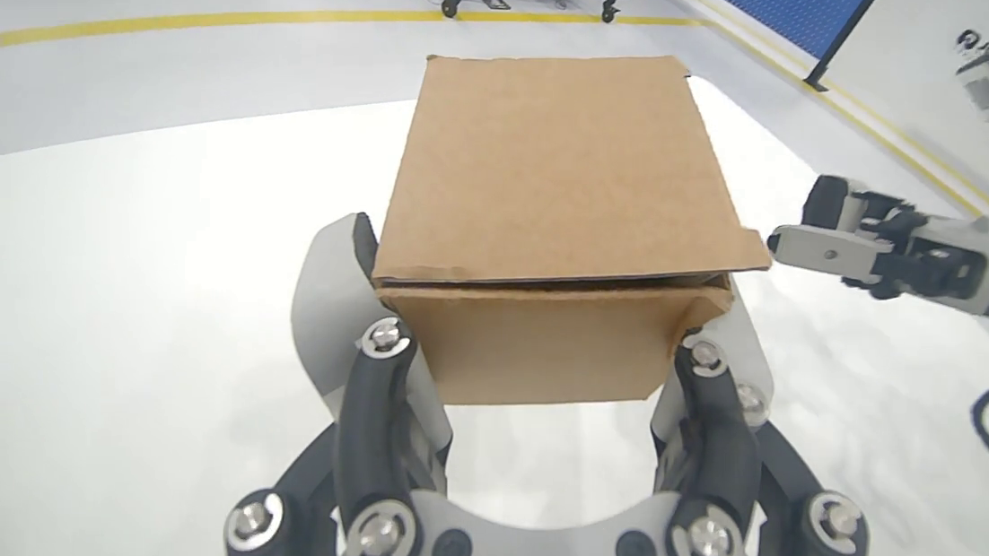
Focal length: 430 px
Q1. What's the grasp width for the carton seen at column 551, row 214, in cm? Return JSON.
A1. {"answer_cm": 8.4}

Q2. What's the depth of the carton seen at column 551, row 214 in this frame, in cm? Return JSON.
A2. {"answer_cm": 9.9}

